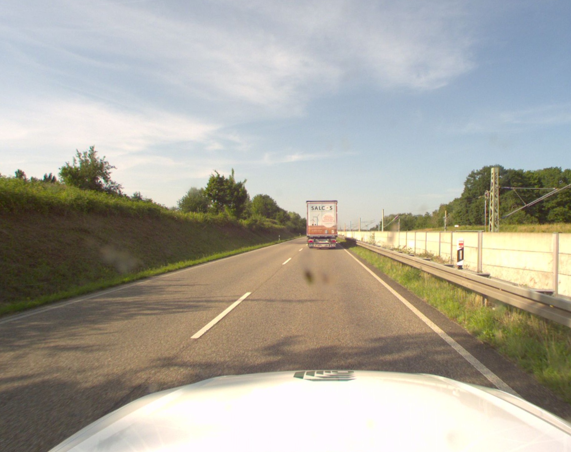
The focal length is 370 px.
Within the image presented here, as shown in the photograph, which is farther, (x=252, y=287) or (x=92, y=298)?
(x=252, y=287)

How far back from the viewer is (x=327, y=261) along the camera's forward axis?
58.8 ft

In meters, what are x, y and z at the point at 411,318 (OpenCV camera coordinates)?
(2.16, 1.55, 6.07)

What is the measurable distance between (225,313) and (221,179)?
1525 inches

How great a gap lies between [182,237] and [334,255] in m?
11.4

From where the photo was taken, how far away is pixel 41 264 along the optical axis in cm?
1296

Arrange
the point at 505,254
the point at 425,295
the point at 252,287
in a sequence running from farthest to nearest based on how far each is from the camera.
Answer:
the point at 505,254
the point at 252,287
the point at 425,295

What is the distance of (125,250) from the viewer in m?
18.4

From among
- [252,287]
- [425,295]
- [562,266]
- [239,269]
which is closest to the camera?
[425,295]

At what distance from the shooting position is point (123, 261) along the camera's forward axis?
56.7 ft

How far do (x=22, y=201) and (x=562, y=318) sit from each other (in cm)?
1771

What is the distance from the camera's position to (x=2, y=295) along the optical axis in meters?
10.1

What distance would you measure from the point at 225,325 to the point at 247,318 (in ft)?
1.60

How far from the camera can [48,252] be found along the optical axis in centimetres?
1396

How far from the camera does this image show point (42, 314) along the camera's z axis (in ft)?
24.3

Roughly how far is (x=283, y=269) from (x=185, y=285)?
4.85m

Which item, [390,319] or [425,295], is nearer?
[390,319]

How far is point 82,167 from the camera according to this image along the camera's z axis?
3999cm

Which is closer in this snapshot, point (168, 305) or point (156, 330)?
point (156, 330)

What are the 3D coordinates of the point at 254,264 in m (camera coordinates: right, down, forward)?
(-1.34, 1.76, 17.07)

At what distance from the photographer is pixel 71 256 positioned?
14.6m

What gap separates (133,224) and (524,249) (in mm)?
22643

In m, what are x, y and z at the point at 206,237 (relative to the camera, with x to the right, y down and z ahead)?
(-6.60, 1.00, 32.22)
